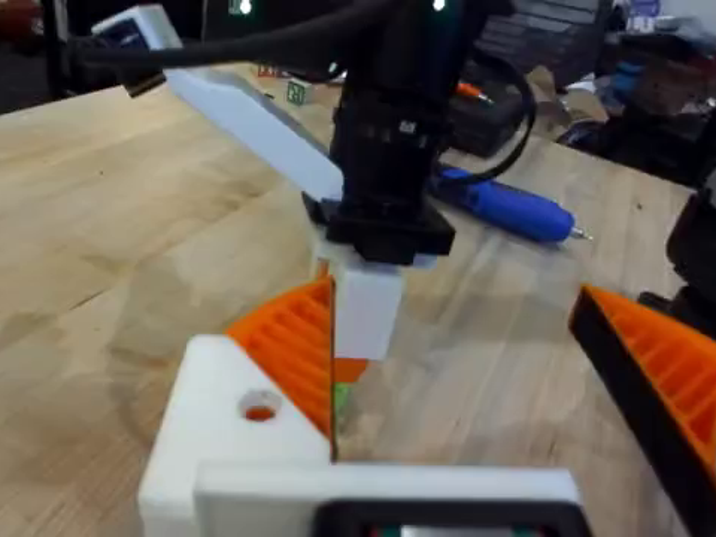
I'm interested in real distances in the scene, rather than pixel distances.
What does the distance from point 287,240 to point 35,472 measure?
0.29 m

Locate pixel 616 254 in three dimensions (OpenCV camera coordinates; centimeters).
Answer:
(29.3, -1.6, 63.6)

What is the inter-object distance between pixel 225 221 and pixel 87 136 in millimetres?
222

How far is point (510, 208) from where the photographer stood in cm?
60.0

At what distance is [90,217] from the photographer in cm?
47.6

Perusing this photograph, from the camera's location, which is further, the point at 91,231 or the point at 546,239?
the point at 546,239

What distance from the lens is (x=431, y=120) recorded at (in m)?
0.26

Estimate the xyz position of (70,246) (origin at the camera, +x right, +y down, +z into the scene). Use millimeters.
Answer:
(-237, -18, 435)

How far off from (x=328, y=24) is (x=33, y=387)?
0.892ft

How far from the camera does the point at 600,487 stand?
1.178 feet

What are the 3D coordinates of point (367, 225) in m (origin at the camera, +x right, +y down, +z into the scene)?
(0.004, -0.020, 0.260)

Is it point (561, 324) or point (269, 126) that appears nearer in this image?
point (269, 126)

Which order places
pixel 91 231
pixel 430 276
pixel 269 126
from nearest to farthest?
1. pixel 269 126
2. pixel 91 231
3. pixel 430 276

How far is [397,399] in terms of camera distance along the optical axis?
0.38 meters

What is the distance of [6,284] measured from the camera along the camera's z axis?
38.6 centimetres

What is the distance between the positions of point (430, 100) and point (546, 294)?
0.33 m

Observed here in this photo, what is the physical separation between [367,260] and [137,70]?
135mm

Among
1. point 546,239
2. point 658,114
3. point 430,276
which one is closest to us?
point 430,276

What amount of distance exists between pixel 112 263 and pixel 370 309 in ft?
0.83

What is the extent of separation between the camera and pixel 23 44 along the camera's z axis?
3.10 metres

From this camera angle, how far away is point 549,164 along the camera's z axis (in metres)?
0.83

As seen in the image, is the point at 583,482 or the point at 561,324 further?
the point at 561,324

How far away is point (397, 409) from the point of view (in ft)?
1.22
